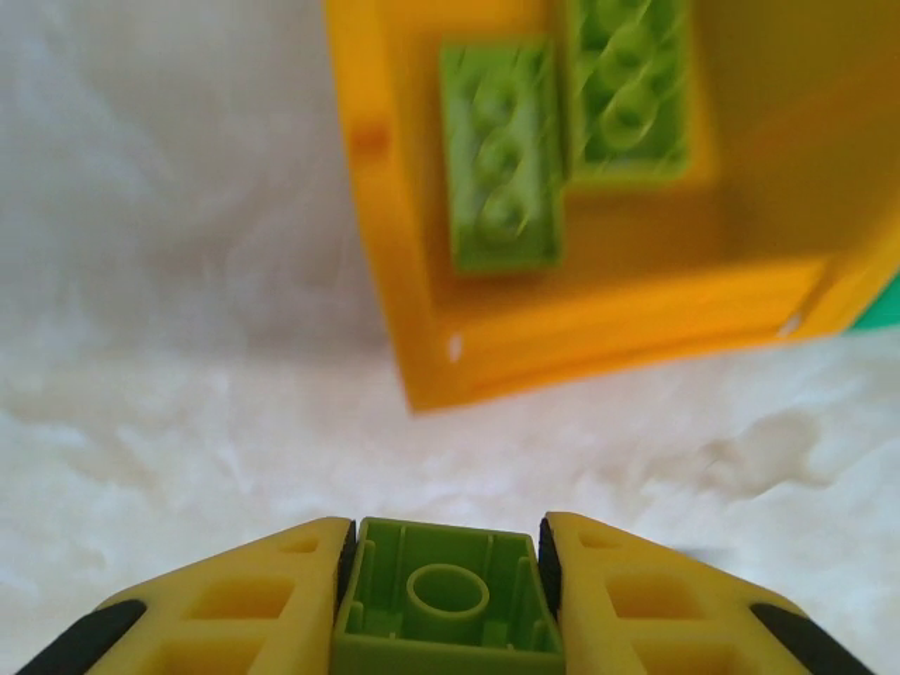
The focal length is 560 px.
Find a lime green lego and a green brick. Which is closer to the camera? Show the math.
Lime green lego: at (442, 601), depth ≈ 8.9 cm
Green brick: at (623, 45), depth ≈ 15.1 cm
Comparison: 8.9 < 15.1
Closer: lime green lego
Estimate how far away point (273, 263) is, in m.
0.168
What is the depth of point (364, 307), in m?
0.170
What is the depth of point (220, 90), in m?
0.166
